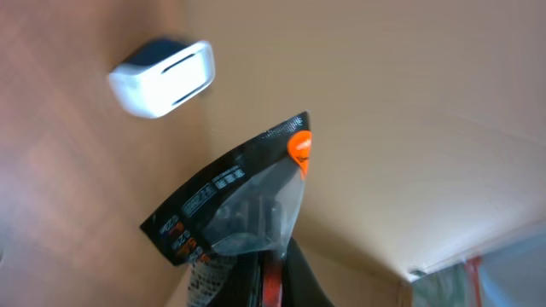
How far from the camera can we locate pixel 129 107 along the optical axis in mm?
436

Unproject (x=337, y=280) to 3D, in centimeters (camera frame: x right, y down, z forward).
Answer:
(22.2, 44.0, 95.7)

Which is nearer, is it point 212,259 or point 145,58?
point 212,259

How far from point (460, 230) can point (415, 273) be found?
0.955 ft

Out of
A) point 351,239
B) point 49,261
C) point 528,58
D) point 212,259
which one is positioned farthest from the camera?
point 351,239

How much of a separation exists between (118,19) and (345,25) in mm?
316

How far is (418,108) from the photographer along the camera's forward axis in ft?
1.490

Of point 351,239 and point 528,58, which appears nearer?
point 528,58

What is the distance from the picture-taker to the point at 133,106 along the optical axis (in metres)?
0.435

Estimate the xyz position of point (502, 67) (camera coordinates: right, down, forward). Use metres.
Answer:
(0.299, -0.113, 0.358)

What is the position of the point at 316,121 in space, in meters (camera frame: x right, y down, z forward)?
(0.090, -0.067, 0.572)

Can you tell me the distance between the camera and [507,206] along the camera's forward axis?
519mm

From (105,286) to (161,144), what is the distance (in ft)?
1.015

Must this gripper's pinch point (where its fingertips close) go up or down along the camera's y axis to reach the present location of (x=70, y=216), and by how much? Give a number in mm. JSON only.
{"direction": "down", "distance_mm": 58}

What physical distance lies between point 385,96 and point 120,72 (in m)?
0.411

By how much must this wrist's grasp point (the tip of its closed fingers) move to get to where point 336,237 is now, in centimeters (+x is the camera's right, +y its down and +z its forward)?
(20.5, 23.5, 79.7)

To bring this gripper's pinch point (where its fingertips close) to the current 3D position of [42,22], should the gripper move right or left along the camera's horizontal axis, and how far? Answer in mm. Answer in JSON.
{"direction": "left", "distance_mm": 239}

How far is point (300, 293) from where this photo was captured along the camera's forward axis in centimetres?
6.0

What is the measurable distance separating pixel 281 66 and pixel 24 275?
19.62 inches

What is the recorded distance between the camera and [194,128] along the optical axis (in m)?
0.662

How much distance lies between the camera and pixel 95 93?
37.1cm

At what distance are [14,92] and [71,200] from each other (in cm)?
17.7

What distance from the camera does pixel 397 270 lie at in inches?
34.76

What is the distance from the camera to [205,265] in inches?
3.47

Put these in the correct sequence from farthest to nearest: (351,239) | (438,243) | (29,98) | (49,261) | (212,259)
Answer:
(351,239) → (438,243) → (49,261) → (29,98) → (212,259)

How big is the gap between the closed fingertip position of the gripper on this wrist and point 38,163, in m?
0.371

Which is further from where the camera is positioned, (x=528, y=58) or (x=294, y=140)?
(x=528, y=58)
